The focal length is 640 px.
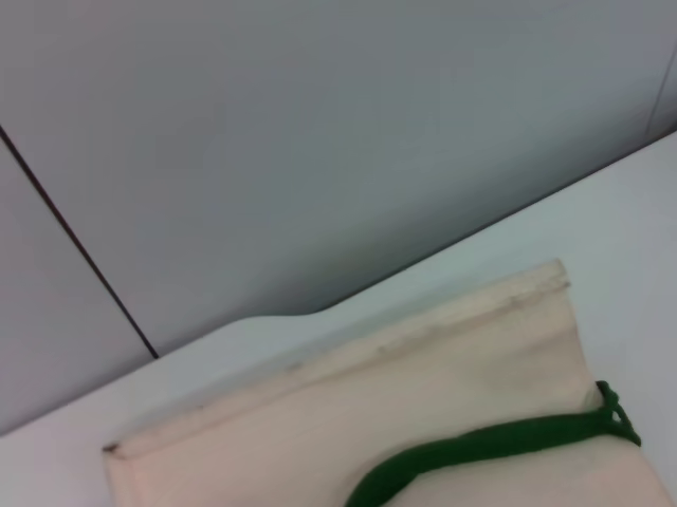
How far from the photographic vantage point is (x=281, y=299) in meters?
0.418

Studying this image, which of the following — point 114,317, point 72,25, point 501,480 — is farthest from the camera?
point 114,317

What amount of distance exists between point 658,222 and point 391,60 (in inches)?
8.45

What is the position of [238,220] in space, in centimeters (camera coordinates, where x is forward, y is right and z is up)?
(35.0, -5.1, 2.0)

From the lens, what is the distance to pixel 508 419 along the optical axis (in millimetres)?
315

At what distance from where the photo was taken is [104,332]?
0.362m

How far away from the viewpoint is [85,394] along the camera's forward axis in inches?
15.62

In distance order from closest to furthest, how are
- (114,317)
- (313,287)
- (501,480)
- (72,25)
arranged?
(72,25) < (501,480) < (114,317) < (313,287)

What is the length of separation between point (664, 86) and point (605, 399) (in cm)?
25.2

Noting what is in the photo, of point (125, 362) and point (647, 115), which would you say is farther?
point (647, 115)

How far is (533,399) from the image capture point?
0.317m

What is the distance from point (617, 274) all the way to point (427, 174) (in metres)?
0.129

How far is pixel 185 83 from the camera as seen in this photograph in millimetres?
280

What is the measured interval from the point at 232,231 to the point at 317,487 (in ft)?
0.461

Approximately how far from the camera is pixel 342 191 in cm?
37.3

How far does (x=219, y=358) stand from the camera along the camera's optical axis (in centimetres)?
38.6

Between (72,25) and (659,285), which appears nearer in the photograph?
(72,25)

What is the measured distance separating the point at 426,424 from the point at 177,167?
0.563 feet

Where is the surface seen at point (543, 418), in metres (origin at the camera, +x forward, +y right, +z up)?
(0.311, 0.101, -0.078)

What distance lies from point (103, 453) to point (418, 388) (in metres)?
0.150

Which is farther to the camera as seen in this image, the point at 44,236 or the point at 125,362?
the point at 125,362

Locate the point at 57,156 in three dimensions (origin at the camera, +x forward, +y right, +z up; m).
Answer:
(0.275, -0.116, 0.042)

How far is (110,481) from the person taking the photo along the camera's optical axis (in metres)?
0.296
